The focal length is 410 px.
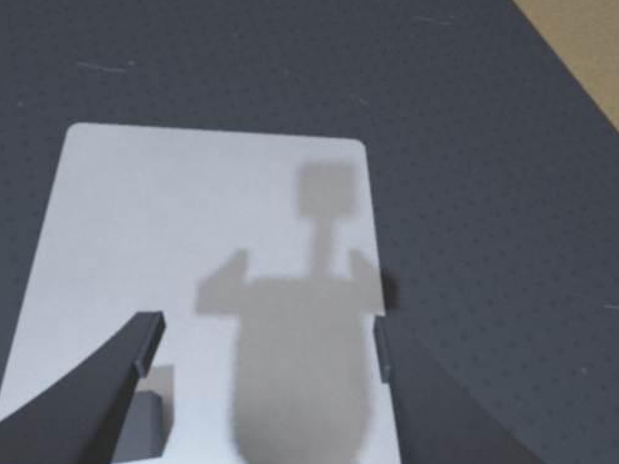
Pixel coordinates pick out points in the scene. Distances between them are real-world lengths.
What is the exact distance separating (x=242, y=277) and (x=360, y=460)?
0.420ft

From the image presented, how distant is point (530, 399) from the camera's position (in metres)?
0.256

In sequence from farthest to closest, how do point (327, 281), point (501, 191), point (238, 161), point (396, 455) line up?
point (501, 191) → point (238, 161) → point (327, 281) → point (396, 455)

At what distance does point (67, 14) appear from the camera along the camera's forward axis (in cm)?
35.4

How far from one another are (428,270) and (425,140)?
0.384ft

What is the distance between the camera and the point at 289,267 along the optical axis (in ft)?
0.893

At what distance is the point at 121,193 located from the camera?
280 mm

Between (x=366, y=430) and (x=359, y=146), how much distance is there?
0.205 meters

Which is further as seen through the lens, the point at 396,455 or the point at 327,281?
the point at 327,281

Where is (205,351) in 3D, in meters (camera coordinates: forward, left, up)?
(0.239, 0.061, -0.071)

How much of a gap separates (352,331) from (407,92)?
0.221 metres

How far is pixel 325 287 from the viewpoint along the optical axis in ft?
0.883

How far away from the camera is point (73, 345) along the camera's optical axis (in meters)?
0.230

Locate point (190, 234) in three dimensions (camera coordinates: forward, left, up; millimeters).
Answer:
(273, 79, -2)

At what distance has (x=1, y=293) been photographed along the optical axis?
0.239 m

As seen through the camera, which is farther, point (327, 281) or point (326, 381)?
point (327, 281)

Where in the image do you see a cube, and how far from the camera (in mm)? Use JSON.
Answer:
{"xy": [141, 430], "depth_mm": 188}

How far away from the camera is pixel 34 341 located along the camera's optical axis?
0.747 feet
